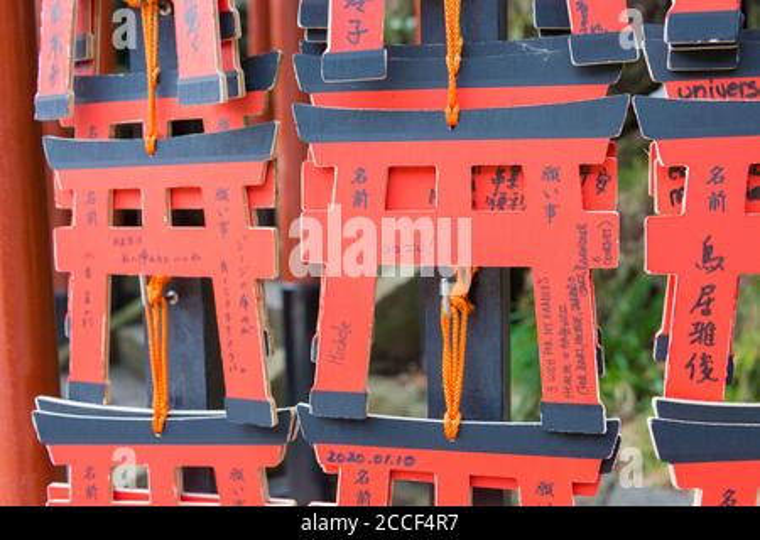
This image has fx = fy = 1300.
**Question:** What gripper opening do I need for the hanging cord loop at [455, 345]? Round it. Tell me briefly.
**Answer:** Probably around 0.01 m.

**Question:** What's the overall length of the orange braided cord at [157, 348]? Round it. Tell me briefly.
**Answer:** My estimate is 0.08 m.

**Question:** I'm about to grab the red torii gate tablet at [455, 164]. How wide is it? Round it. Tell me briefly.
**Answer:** Best guess: 0.15 m.

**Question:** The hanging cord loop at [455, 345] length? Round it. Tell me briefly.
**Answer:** My estimate is 0.08 m.

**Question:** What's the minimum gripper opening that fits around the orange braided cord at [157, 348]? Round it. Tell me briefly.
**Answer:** 0.01 m wide.

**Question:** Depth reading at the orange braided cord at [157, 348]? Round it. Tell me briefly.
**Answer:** Depth: 0.63 m.

